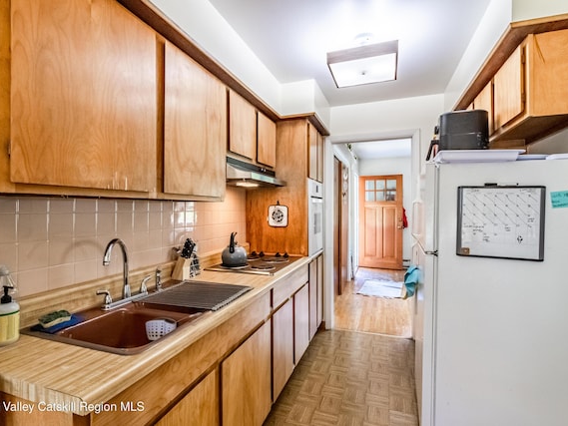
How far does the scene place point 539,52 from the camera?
135cm

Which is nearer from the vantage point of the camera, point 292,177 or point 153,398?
point 153,398

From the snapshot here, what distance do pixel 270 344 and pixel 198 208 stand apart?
40.2 inches

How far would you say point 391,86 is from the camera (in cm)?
277

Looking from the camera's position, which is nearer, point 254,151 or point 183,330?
point 183,330

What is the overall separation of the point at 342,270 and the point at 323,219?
5.30ft

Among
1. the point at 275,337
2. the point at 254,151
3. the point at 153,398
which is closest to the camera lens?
the point at 153,398

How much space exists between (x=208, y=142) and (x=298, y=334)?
164 centimetres

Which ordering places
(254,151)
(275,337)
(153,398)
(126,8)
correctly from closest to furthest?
(153,398)
(126,8)
(275,337)
(254,151)

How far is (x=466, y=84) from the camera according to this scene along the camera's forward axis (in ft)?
6.94

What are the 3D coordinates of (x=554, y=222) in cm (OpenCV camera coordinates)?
(116, 4, 129)

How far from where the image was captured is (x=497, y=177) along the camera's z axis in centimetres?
136

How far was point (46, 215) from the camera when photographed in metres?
1.15

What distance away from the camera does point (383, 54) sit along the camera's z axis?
2.00m

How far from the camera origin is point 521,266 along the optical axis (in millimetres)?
1330

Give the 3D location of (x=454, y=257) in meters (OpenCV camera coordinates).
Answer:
(0.81, 0.21, 1.42)

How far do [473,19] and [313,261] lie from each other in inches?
85.6

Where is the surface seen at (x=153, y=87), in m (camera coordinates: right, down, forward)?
(-0.57, -0.55, 1.27)

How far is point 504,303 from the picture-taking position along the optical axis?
53.4 inches

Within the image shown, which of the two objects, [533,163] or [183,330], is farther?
[533,163]

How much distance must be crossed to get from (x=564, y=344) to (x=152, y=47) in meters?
2.20

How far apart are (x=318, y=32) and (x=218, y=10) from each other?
67cm

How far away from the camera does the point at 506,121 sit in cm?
157
